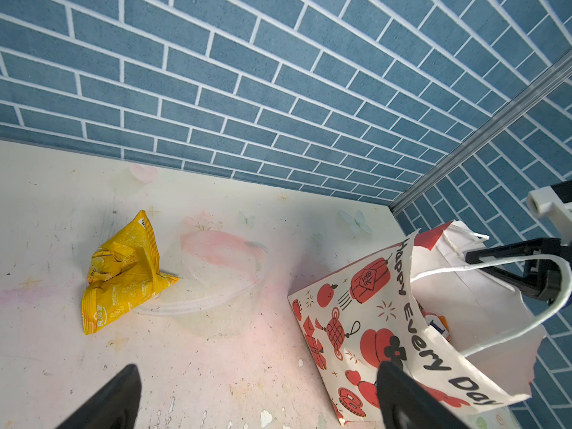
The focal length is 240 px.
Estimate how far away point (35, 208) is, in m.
0.37
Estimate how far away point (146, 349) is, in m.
0.33
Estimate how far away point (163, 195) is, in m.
0.48
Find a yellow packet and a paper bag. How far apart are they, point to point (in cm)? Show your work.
Yellow packet: at (127, 279), depth ≈ 32.9 cm
Paper bag: at (358, 313), depth ≈ 30.5 cm
Offset across the image ≈ 30.8 cm
Depth offset = 32.9 − 30.5 = 2.4 cm
Straight-line distance = √(offset across the image² + depth offset²) = √(30.8² + 2.4²) = 30.9 cm
